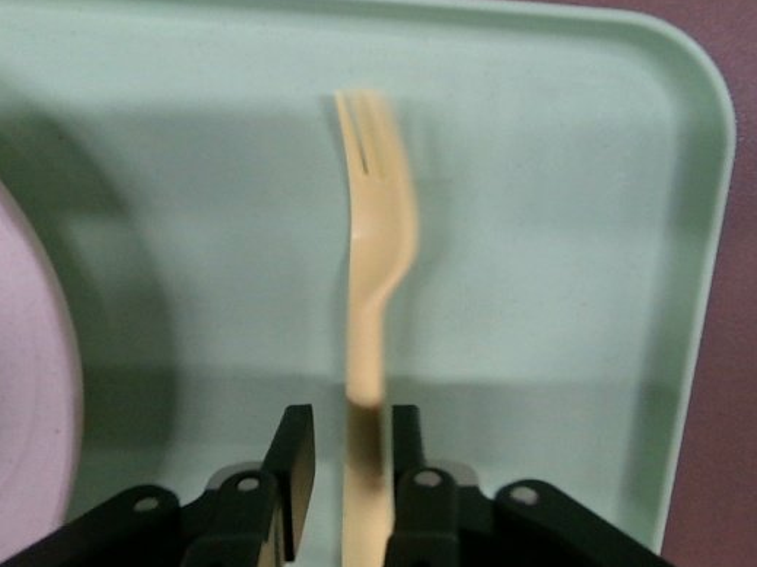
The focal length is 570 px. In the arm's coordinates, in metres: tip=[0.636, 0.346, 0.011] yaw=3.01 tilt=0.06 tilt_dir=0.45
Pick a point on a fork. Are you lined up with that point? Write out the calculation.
Fork: at (382, 210)
Spot straight below the gripper: (351, 436)
Gap right in the image ≈ 0.010 m
Gap up in the image ≈ 0.066 m
Image right, in the arm's axes = (cos(yaw), sin(yaw)) = (cos(3.01), sin(3.01)) = (-0.991, 0.131)
Image up, in the arm's axes = (-sin(yaw), cos(yaw)) = (-0.131, -0.991)
Move = gap right * image right + gap up * image up = 0.010 * (-0.991, 0.131) + 0.066 * (-0.131, -0.991) = (-0.019, -0.064) m
Target = tip + move = (0.636, 0.346) + (-0.019, -0.064) = (0.617, 0.282) m
Distance to move = sqrt((-0.019)^2 + (-0.064)^2) = 0.067 m
Lined up (within 0.02 m)? 0.067 >= 0.02, so no
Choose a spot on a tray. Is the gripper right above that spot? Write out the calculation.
Tray: at (149, 111)
Spot straight below the gripper: (351, 436)
Gap right in the image ≈ -0.056 m
Gap up in the image ≈ 0.093 m
Image right, in the arm's axes = (cos(yaw), sin(yaw)) = (cos(3.01), sin(3.01)) = (-0.991, 0.131)
Image up, in the arm's axes = (-sin(yaw), cos(yaw)) = (-0.131, -0.991)
Move = gap right * image right + gap up * image up = -0.056 * (-0.991, 0.131) + 0.093 * (-0.131, -0.991) = (0.043, -0.099) m
Target = tip + move = (0.636, 0.346) + (0.043, -0.099) = (0.679, 0.247) m
Distance to move = sqrt(0.043^2 + (-0.099)^2) = 0.108 m
Lined up (within 0.02 m)? 0.108 >= 0.02, so no
